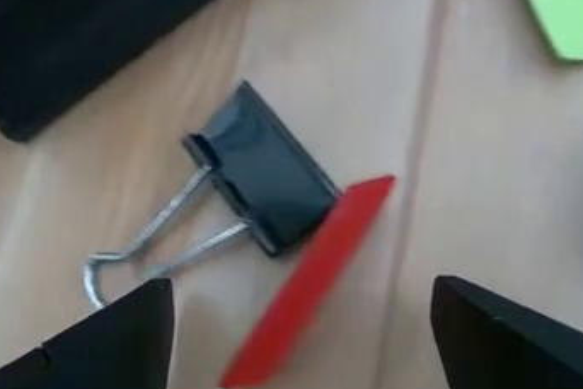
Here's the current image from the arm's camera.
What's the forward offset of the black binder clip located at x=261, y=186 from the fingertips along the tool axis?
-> 1.8 cm.
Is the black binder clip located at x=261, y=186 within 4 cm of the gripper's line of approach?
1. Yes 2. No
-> 1
